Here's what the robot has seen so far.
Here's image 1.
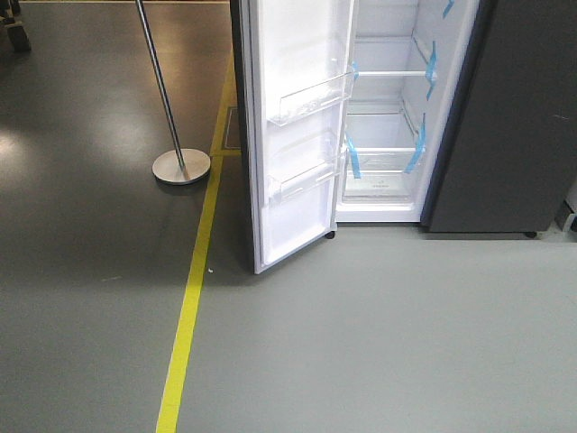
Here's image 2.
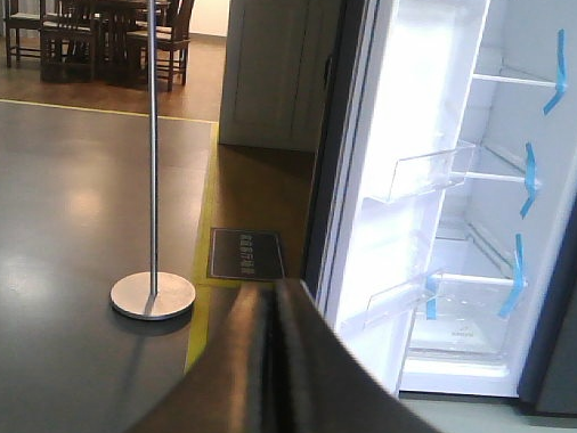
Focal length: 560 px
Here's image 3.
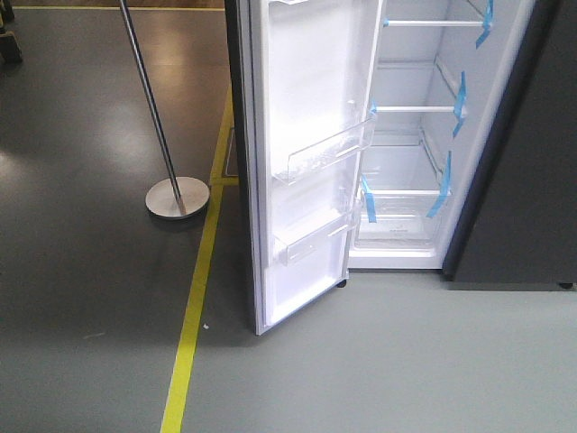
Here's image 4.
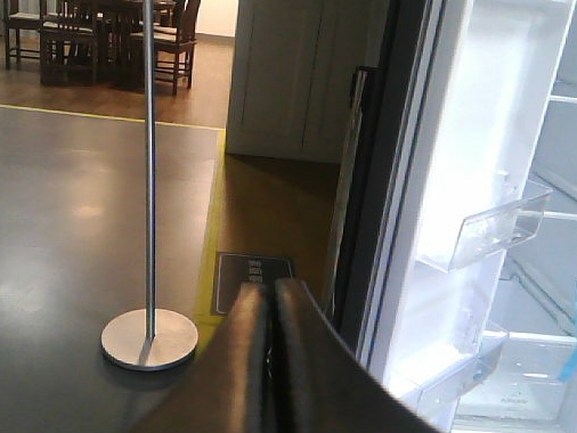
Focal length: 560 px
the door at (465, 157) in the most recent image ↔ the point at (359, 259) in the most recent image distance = 0.2 m
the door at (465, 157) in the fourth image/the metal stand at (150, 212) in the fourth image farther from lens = the metal stand
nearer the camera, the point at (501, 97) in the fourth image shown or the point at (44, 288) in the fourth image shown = the point at (501, 97) in the fourth image shown
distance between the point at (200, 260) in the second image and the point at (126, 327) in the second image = 0.5 m
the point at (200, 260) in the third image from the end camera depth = 2.2 m
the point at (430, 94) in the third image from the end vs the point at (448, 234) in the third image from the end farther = the point at (448, 234) in the third image from the end
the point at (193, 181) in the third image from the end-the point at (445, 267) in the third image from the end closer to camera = the point at (445, 267) in the third image from the end
